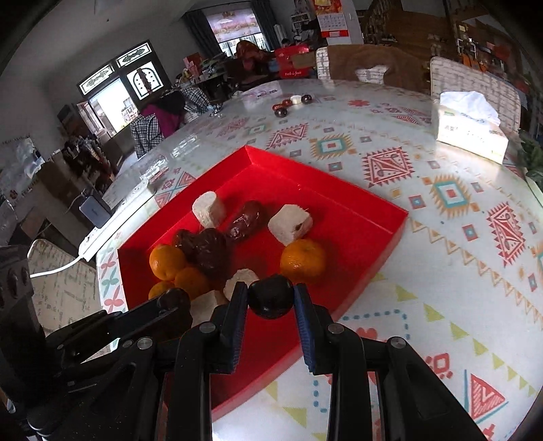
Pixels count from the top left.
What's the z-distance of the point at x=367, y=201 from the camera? about 6.6 in
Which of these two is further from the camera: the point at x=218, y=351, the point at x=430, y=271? the point at x=430, y=271
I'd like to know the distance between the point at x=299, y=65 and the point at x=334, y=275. about 110.6 in
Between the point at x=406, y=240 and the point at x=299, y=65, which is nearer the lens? the point at x=406, y=240
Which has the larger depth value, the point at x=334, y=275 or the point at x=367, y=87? the point at x=367, y=87
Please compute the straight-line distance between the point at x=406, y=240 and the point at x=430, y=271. about 1.5 in
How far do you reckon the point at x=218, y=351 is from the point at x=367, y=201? about 6.4 in
